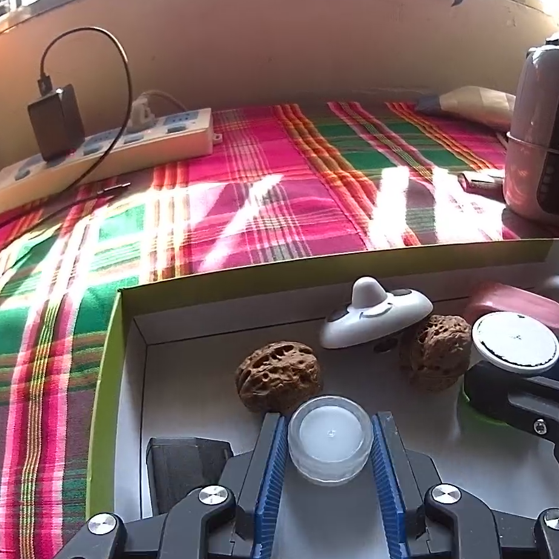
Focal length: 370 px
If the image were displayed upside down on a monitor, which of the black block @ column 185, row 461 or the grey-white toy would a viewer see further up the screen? The black block.
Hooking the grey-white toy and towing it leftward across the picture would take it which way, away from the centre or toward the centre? Toward the centre.
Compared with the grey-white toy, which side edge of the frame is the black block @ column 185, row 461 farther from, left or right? Right.
